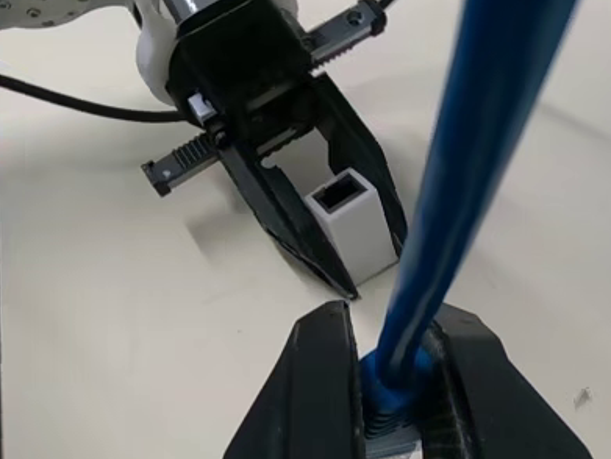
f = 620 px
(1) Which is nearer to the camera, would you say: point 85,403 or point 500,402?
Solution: point 500,402
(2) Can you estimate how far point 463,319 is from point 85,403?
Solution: 17 centimeters
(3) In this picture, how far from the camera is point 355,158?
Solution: 22 centimeters
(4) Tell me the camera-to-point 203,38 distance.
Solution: 21 centimeters
